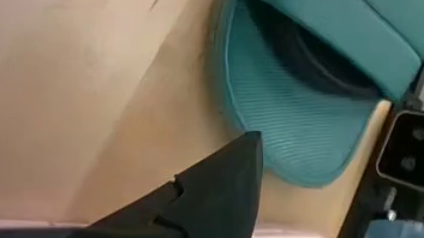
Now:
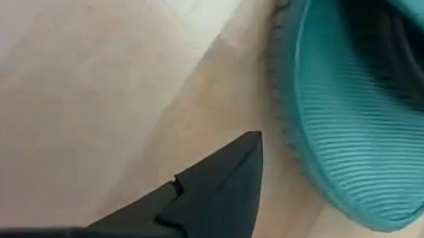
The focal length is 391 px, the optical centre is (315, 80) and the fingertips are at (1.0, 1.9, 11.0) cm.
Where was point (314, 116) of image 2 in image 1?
[245, 99]
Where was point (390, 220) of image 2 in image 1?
[320, 178]
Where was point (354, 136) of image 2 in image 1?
[280, 114]
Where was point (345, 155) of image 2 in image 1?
[275, 129]
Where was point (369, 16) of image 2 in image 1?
[278, 26]
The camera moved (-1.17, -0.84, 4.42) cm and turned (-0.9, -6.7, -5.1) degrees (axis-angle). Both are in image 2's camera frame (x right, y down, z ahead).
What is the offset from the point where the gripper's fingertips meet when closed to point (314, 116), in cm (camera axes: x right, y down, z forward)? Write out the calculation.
Same point in image 1: (245, 99)
Lens distortion: small
Without the rotation = (245, 99) rotated by (0.9, 6.7, 5.1) degrees = (290, 88)
Disparity in y = 88 - 116 = -28 px
Pixels from centre = 88 - 80 = 8 px
Depth = (focal length * move down - pixels from centre * move ahead) / disparity = (391 * (-0.84) - 8 * 4.42) / (-28) = (-328.44 - 35.36) / (-28) = -363.8 / (-28) = 13.0 cm
Right of the camera = (x - centre x) * depth / focal length = (314 - 315) * 13.0 / 391 = 0.0 cm
Down from the camera = (y - centre y) * depth / focal length = (116 - 80) * 13.0 / 391 = 1.2 cm
From the fingertips = (right, down, depth) - fingertips = (0.0, 1.2, 13.0) - (1.0, 1.9, 11.0) = (-1.0, -0.7, 2.0) cm
Would closing now pinch that exact spot? no
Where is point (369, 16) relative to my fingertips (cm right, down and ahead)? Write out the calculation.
Same point in image 1: (278, 26)
Lens distortion: small
Without the rotation = (278, 26) rotated by (0.9, 6.7, 5.1) degrees = (329, 19)
Disparity in x = 329 - 369 = -40 px
Pixels from centre = 329 - 315 = 14 px
Depth = (focal length * move right - pixels from centre * move ahead) / disparity = (391 * (-1.17) - 14 * 4.42) / (-40) = (-457.47 - 61.88) / (-40) = -519.35 / (-40) = 13.0 cm
Right of the camera = (x - centre x) * depth / focal length = (369 - 315) * 13.0 / 391 = 1.8 cm
Down from the camera = (y - centre y) * depth / focal length = (16 - 80) * 13.0 / 391 = -2.1 cm
From the fingertips = (right, down, depth) - fingertips = (1.8, -2.1, 13.0) - (1.0, 1.9, 11.0) = (0.8, -4.0, 2.0) cm
Would closing now pinch that exact spot? no
